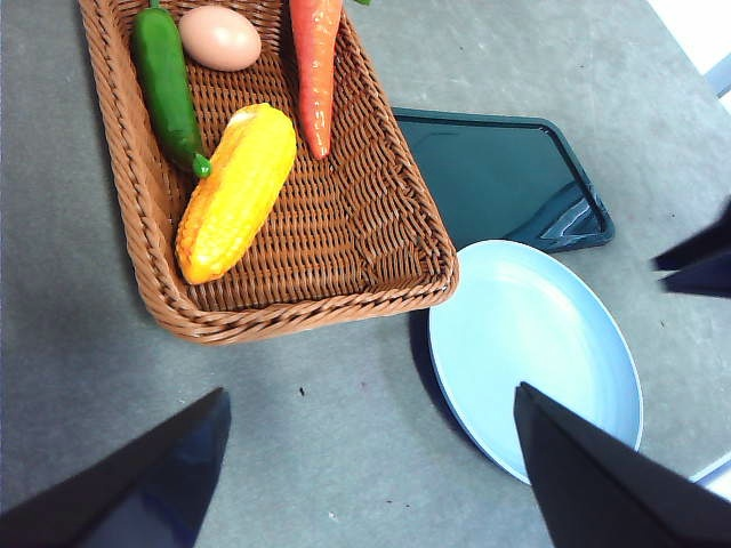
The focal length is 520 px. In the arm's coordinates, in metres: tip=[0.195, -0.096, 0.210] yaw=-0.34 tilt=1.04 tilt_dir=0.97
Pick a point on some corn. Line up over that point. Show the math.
Corn: at (238, 188)
Going straight down, the gripper lands at: (224, 535)
Offset right in the image ≈ -0.033 m, after correcting for the viewing angle (in raw pixels, the point is right of the landing spot)
Offset up in the image ≈ 0.170 m
Image right, in the arm's axes = (cos(yaw), sin(yaw)) = (cos(-0.34), sin(-0.34)) = (0.943, -0.333)
Image up, in the arm's axes = (-sin(yaw), cos(yaw)) = (0.333, 0.943)
Move = offset right × image right + offset up × image up = -0.033 × (0.943, -0.333) + 0.170 × (0.333, 0.943) = (0.025, 0.171) m
Target = tip + move = (0.195, -0.096) + (0.025, 0.171) = (0.220, 0.075) m
Distance to move = √(0.025² + 0.171²) = 0.173 m
Lined up to begin with (within 0.02 m)? 0.173 ≥ 0.02, so no
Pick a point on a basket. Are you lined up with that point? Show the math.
Basket: at (343, 218)
Going straight down, the gripper lands at: (224, 535)
Offset right in the image ≈ 0.050 m
Offset up in the image ≈ 0.216 m
Image right, in the arm's axes = (cos(yaw), sin(yaw)) = (cos(-0.34), sin(-0.34)) = (0.943, -0.333)
Image up, in the arm's axes = (-sin(yaw), cos(yaw)) = (0.333, 0.943)
Move = offset right × image right + offset up × image up = 0.050 × (0.943, -0.333) + 0.216 × (0.333, 0.943) = (0.119, 0.187) m
Target = tip + move = (0.195, -0.096) + (0.119, 0.187) = (0.314, 0.091) m
Distance to move = √(0.119² + 0.187²) = 0.222 m
Lined up (within 0.02 m)? 0.222 ≥ 0.02, so no
